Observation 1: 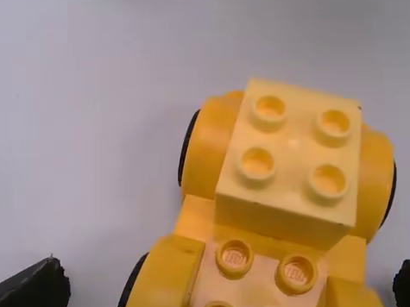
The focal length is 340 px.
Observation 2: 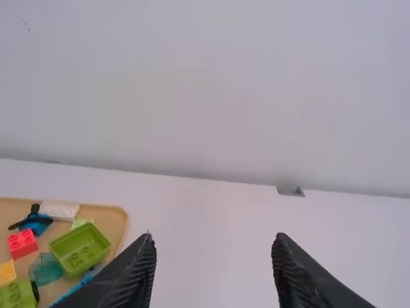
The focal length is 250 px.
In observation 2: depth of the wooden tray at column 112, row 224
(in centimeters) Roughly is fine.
Approximately 44 cm.
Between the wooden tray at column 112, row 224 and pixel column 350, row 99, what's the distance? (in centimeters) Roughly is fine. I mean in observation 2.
~54 cm
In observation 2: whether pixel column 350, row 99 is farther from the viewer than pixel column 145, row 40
Yes
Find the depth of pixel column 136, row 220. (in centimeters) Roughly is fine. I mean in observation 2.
Its depth is about 46 cm.
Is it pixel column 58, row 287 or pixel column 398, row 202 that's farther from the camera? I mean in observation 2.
The farther one is pixel column 398, row 202.
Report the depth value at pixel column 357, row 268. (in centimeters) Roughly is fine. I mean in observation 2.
Depth: 44 cm.
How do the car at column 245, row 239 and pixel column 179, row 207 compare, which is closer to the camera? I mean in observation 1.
It's the car at column 245, row 239.
